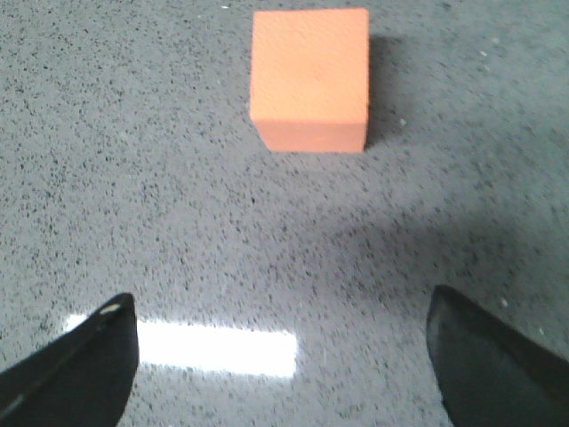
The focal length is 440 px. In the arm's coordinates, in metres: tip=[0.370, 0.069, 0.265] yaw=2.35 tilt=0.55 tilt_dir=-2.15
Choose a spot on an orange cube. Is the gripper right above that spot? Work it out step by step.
Orange cube: pixel (311, 53)
Where the gripper would land: (324, 299)
Offset right in the image ≈ 0.001 m
Offset up in the image ≈ 0.127 m
Image right, in the arm's axes = (cos(yaw), sin(yaw)) = (cos(2.35), sin(2.35)) = (-0.703, 0.711)
Image up, in the arm's axes = (-sin(yaw), cos(yaw)) = (-0.711, -0.703)
Move = offset right * image right + offset up * image up = 0.001 * (-0.703, 0.711) + 0.127 * (-0.711, -0.703) = (-0.091, -0.089) m
Goal = tip + move = (0.370, 0.069) + (-0.091, -0.089) = (0.279, -0.020) m
Length of the move = sqrt((-0.091)^2 + (-0.089)^2) = 0.127 m
Lined up (within 0.02 m)? 0.127 >= 0.02, so no
